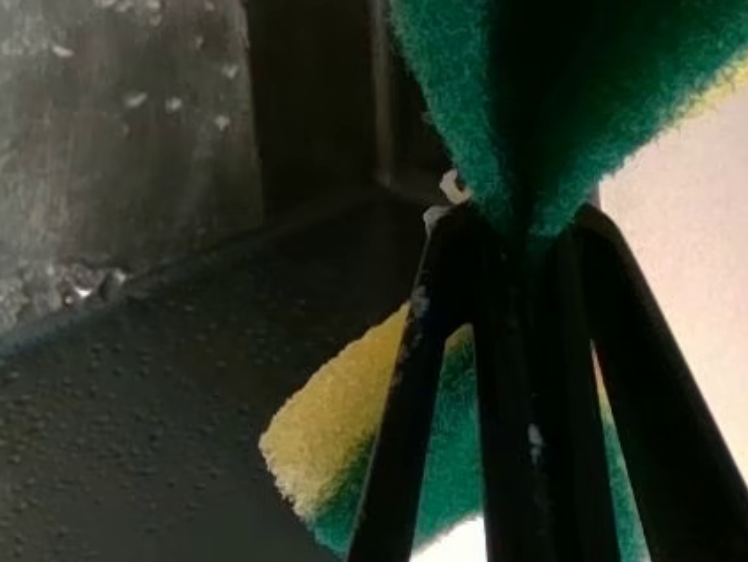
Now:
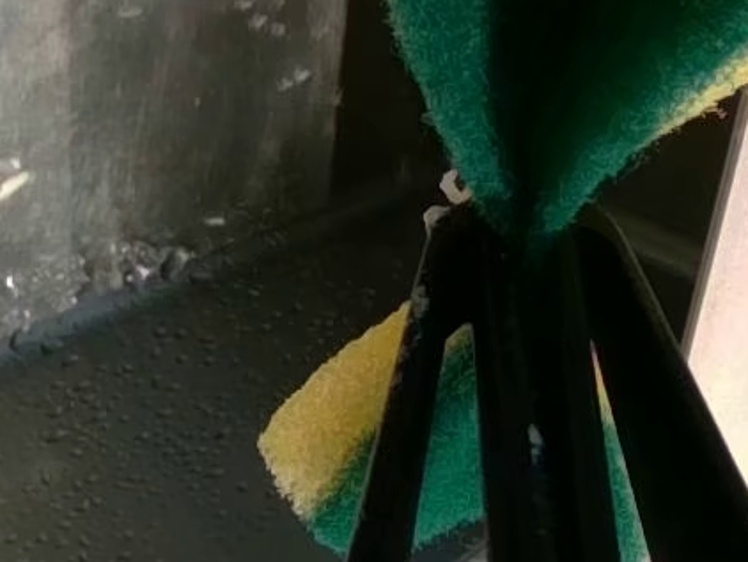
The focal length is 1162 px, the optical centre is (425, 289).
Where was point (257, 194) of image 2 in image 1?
[190, 215]
